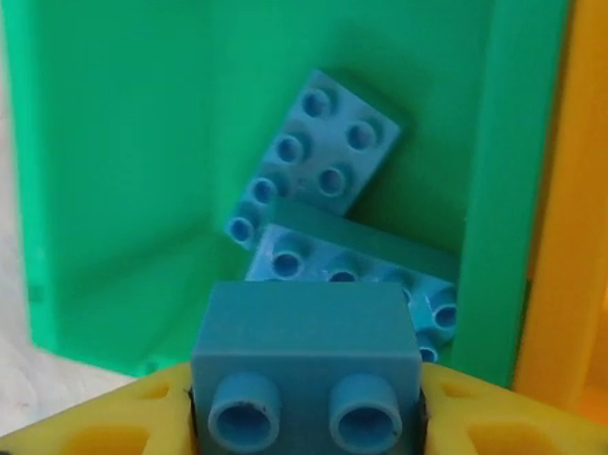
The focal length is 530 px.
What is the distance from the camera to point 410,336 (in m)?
0.077

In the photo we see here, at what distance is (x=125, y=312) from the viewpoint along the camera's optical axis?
0.544 feet

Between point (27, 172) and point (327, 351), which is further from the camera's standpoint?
point (27, 172)

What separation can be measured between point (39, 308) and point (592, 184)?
13.3cm

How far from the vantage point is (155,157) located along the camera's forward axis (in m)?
0.165

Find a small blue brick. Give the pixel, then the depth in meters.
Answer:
[306, 409], 0.077 meters

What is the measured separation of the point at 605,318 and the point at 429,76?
86 millimetres

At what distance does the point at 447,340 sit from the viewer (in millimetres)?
152

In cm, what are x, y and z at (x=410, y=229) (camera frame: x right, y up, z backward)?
(3.5, 0.0, -17.3)

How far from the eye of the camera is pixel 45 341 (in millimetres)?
146

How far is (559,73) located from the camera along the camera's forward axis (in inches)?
3.06

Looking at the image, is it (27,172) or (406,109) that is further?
(406,109)

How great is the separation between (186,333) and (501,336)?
12.0 centimetres

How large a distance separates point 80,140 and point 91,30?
28 mm

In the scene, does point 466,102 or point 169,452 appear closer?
point 169,452

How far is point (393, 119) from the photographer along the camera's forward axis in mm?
153

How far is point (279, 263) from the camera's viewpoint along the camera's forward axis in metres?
0.149

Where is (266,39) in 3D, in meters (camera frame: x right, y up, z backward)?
(-0.013, 0.063, -0.175)

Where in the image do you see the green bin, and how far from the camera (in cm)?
(102,137), 14.3 cm
